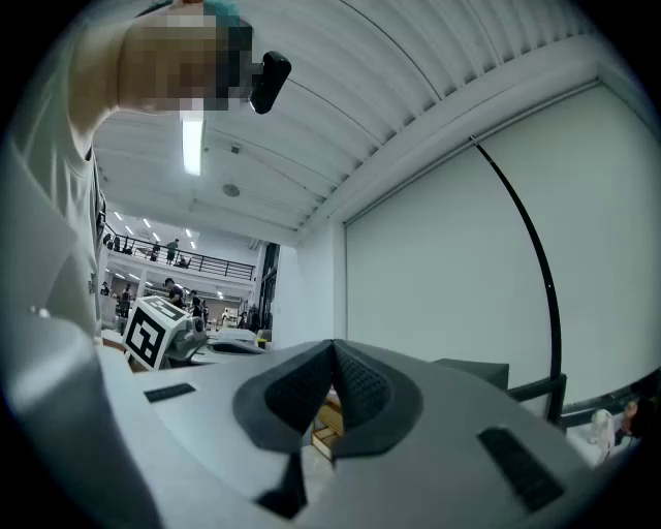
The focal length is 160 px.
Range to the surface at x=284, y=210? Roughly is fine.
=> That's 2.39 m.
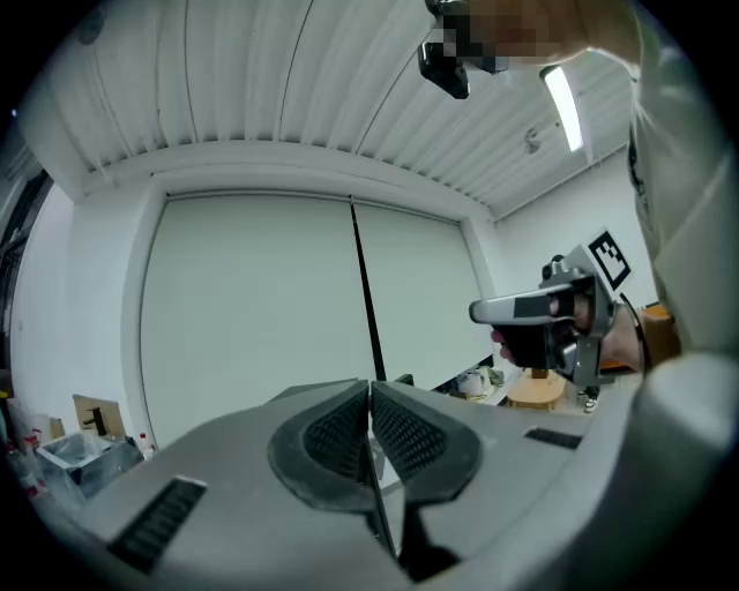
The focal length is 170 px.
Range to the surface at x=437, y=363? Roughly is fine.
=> That's 1.57 m.
